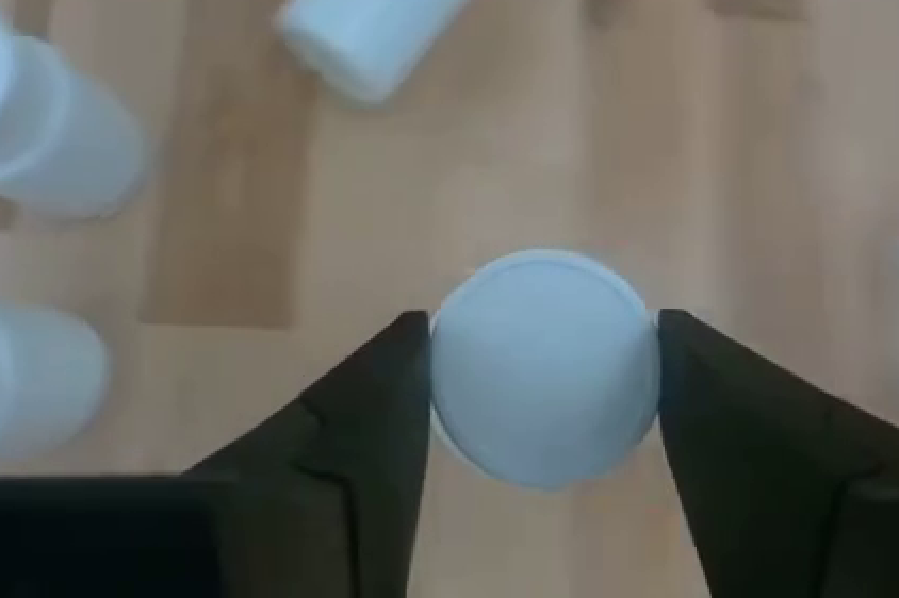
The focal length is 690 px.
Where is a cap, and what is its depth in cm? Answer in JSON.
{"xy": [544, 328], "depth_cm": 10.3}
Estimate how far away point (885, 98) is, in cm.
23.7
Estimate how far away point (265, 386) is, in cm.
20.9
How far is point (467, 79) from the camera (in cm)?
23.1
